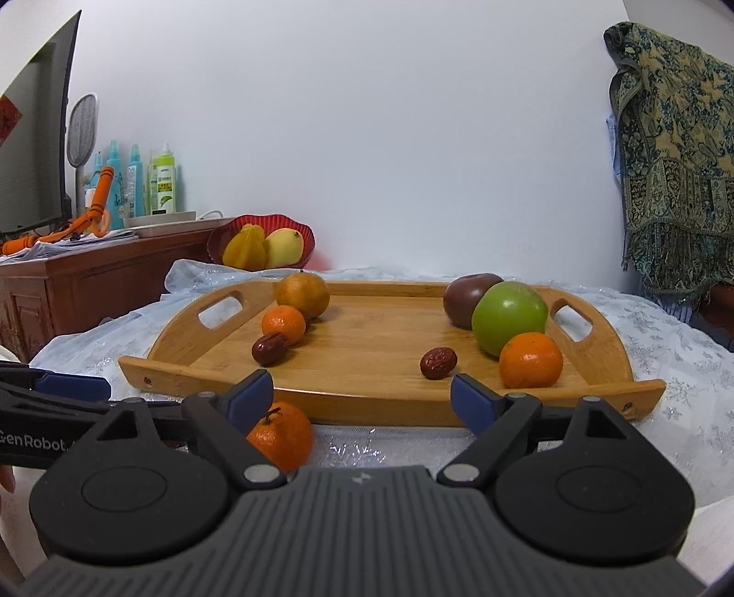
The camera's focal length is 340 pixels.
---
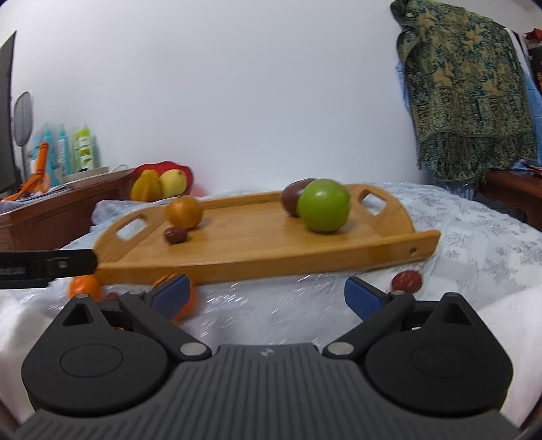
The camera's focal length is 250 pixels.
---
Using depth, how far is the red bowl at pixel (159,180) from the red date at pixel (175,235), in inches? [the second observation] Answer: 14.1
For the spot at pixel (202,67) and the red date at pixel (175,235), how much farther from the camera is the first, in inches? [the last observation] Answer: 15.7
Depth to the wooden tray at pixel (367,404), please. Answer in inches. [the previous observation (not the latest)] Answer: 7.0
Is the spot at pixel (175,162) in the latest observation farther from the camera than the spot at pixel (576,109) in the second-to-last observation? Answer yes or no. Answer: Yes
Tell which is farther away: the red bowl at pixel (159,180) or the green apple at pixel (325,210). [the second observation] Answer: red bowl
